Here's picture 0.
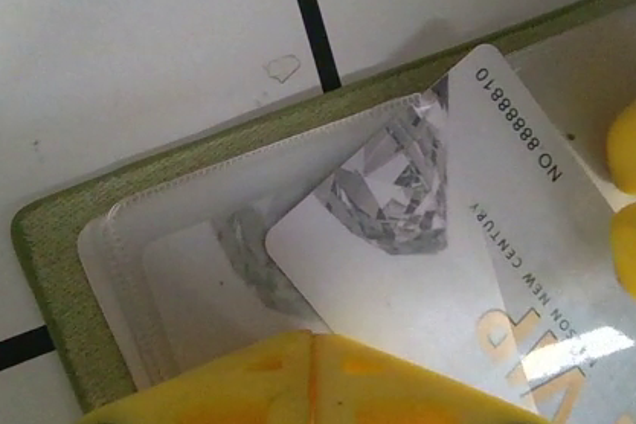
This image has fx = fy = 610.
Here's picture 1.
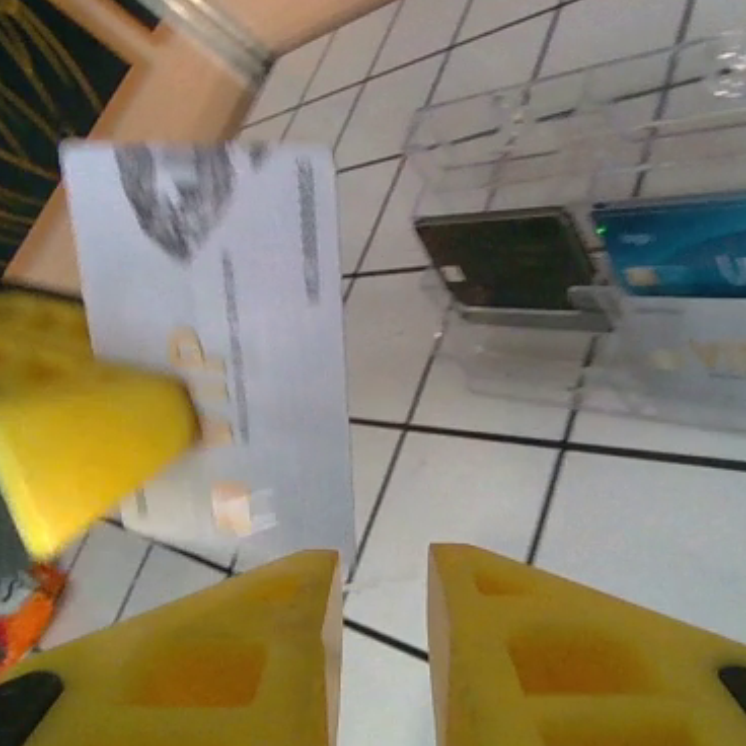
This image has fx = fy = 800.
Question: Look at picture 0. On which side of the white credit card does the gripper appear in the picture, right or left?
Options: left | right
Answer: left

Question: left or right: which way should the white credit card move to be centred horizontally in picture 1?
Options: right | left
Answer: right

